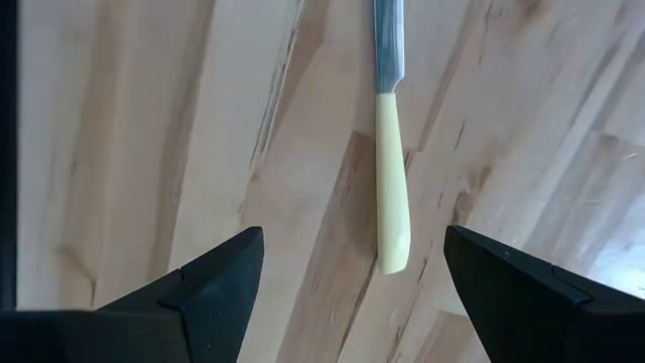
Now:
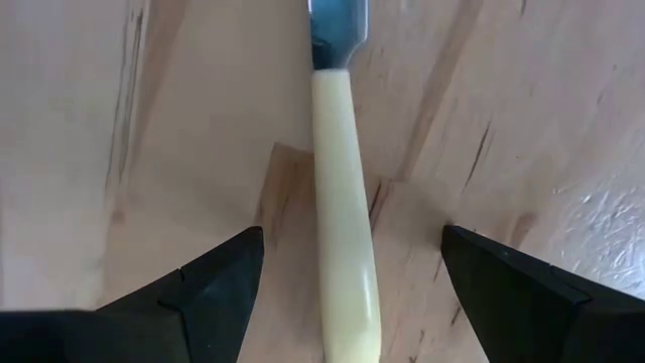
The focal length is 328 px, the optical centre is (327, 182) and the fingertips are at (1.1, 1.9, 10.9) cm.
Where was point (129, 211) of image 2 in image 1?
[263, 174]
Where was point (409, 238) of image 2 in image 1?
[425, 183]
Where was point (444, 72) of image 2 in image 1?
[442, 92]
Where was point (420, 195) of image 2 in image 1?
[430, 158]
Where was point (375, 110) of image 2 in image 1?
[407, 113]
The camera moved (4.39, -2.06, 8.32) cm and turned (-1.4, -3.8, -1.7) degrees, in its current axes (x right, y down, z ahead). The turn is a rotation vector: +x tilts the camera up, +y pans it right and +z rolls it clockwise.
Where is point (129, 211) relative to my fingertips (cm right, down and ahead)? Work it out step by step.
In image 1: (263, 174)
Lens distortion: small
Without the rotation = (263, 174) rotated by (1.4, 3.8, 1.7) degrees = (286, 165)
Shift in x = 286 − 129 = 157 px
Pixels from centre = 286 − 327 = -41 px
Depth = (focal length × move right − pixels from centre × move ahead) / shift = (328 × 4.39 − (-41) × 8.32) / 157 = (1439.92 − (-341.12)) / 157 = 1781.04 / 157 = 11.3 cm
Right of the camera = (x − centre x) × depth / focal length = (129 − 327) × 11.3 / 328 = -6.8 cm
Down from the camera = (y − centre y) × depth / focal length = (211 − 182) × 11.3 / 328 = 1.0 cm
From the fingertips = (right, down, depth) − fingertips = (-6.8, 1.0, 11.3) − (1.1, 1.9, 10.9) = (-7.9, -0.9, 0.4) cm
Would closing now pinch that exact spot? no
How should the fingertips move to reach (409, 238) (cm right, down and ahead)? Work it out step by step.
In image 1: (425, 183)
Lens distortion: small
Without the rotation = (425, 183) rotated by (1.4, 3.8, 1.7) degrees = (449, 178)
Shift in y = 178 − 238 = -60 px
Pixels from centre = 178 − 182 = -4 px
Depth = (focal length × move down − pixels from centre × move ahead) / shift = (328 × (-2.06) − (-4) × 8.32) / (-60) = (-675.68 − (-33.28)) / (-60) = -642.4 / (-60) = 10.7 cm
Right of the camera = (x − centre x) × depth / focal length = (409 − 327) × 10.7 / 328 = 2.7 cm
Down from the camera = (y − centre y) × depth / focal length = (238 − 182) × 10.7 / 328 = 1.8 cm
From the fingertips = (right, down, depth) − fingertips = (2.7, 1.8, 10.7) − (1.1, 1.9, 10.9) = (1.6, -0.1, -0.2) cm
Would closing now pinch that exact spot? yes
